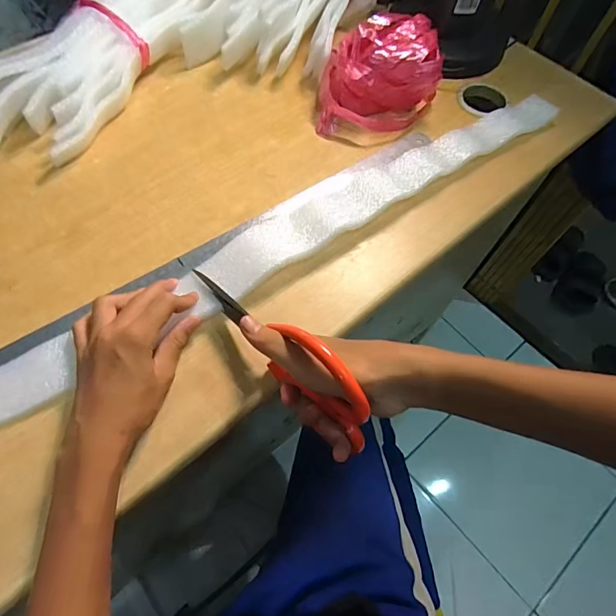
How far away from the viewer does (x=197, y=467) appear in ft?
2.979

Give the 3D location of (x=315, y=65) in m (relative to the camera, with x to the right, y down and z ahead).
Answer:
(0.009, -0.305, 0.550)

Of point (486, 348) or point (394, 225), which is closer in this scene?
point (394, 225)

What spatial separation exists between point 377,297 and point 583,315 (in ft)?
3.973

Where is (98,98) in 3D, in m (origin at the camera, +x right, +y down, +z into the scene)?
(-0.231, -0.230, 0.470)

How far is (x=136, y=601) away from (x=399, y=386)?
3.285 ft

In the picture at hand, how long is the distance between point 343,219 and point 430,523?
33.77 inches

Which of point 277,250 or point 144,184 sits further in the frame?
point 144,184

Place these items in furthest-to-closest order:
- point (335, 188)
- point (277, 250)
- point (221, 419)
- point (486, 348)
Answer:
1. point (486, 348)
2. point (335, 188)
3. point (277, 250)
4. point (221, 419)

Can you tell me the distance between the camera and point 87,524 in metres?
0.268

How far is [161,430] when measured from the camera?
13.30 inches

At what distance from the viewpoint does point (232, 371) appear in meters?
0.367

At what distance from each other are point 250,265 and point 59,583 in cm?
26.9

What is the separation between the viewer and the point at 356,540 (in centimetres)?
50.6

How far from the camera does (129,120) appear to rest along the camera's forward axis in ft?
1.651

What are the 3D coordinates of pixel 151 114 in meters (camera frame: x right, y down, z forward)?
(-0.188, -0.232, 0.514)

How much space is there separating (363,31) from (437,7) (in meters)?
0.147

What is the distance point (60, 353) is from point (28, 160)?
253mm

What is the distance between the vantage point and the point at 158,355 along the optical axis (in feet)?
1.119

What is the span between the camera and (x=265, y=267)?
0.388 meters

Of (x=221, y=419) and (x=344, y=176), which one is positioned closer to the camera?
(x=221, y=419)

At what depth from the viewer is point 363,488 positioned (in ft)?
1.853

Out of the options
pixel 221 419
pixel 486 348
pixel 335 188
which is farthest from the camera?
pixel 486 348
